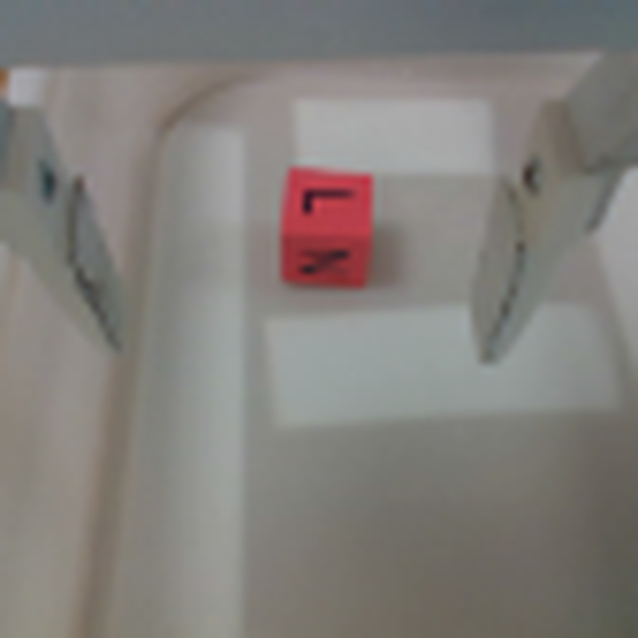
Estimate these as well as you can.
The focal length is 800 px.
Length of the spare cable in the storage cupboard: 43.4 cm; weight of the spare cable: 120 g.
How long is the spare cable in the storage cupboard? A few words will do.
43.4 cm

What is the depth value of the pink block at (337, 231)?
I'd say 299 millimetres.

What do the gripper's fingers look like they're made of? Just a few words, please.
Possibly plastic or metal

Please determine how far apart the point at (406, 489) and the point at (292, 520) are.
approx 42 millimetres

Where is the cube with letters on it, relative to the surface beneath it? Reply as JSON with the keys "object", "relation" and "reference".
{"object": "cube with letters", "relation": "on", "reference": "pale flat surface"}

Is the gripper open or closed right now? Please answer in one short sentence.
The gripper is open.

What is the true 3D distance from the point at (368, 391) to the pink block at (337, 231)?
Roughly 62 millimetres in a straight line.

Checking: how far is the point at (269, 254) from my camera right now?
336 millimetres, roughly.

